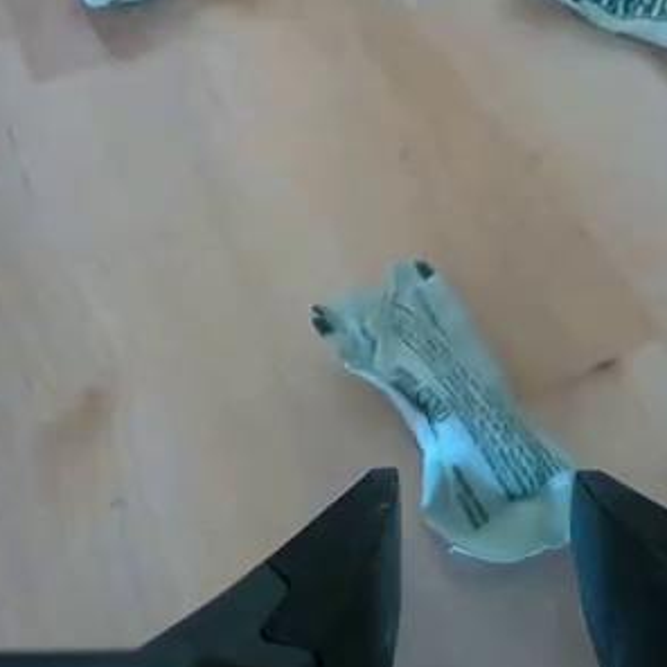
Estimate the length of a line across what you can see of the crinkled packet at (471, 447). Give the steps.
Real size ≈ 5.0 cm
Edge pixels: (380, 289), (532, 552)
Size in the image = √((532 − 380)² + (552 − 289)²) = 304 px
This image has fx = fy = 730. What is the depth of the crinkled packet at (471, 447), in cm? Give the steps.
Distance from the camera = focal length × real size / size in the image = 730 × 5.0 / 304 = 12.0 cm
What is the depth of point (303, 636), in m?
0.060
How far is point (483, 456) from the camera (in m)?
0.112
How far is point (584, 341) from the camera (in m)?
0.134
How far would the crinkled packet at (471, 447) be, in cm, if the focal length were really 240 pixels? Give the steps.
Distance from the camera = focal length × real size / size in the image = 240 × 5.0 / 304 = 3.9 cm
